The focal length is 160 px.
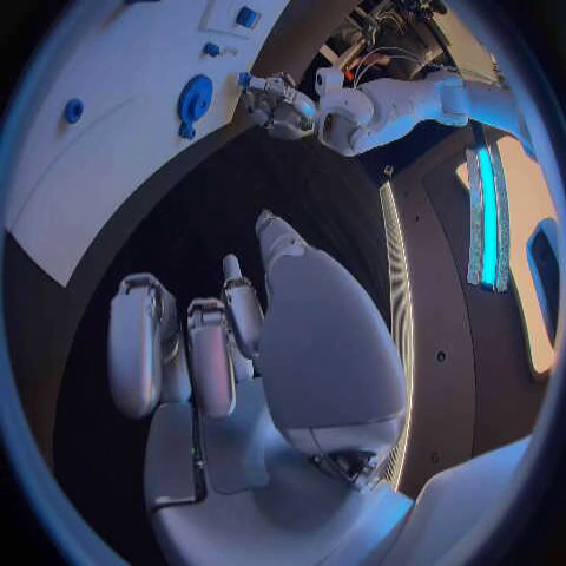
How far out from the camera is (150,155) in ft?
0.46

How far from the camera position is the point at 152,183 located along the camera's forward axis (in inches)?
7.48

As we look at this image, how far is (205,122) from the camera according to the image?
0.21 meters

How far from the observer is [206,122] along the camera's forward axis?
20.9 centimetres

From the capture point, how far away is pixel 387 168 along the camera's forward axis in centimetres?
195.7

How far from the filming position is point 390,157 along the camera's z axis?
6.044 ft

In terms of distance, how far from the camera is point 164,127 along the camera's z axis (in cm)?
13.5

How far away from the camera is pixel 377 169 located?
204.5 centimetres
